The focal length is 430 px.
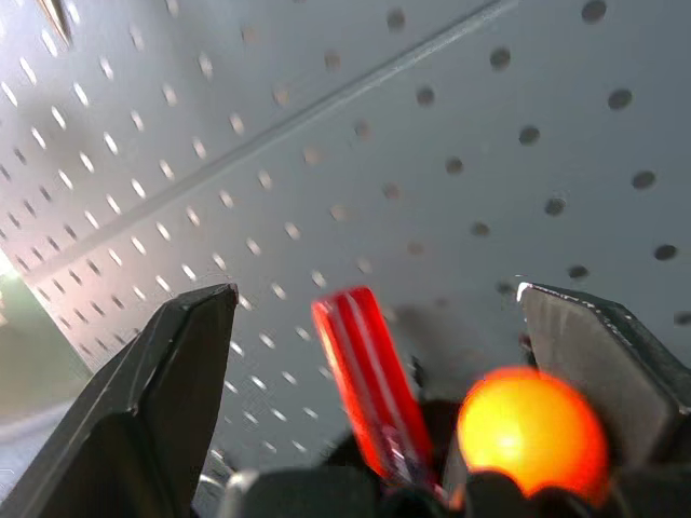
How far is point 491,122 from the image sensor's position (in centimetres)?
13.6

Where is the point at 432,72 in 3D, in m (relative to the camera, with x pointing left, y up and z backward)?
(-0.028, 0.061, -0.137)

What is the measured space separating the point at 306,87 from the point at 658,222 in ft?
0.415

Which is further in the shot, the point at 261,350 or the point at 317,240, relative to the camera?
the point at 261,350

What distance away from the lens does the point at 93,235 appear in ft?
0.809

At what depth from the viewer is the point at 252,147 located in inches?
7.04

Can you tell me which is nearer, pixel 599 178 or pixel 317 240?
pixel 599 178

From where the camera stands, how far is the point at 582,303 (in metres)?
0.081

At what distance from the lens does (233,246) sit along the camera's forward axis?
0.206m

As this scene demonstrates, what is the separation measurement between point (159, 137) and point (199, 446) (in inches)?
6.38

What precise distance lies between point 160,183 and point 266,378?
0.117 metres

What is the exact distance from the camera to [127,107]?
7.66 inches

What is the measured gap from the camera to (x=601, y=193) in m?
0.133

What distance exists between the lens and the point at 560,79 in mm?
123

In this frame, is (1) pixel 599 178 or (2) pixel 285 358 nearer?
(1) pixel 599 178

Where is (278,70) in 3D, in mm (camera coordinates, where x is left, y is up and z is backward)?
(25, 72, -160)

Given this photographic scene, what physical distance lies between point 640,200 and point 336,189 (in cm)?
10.4
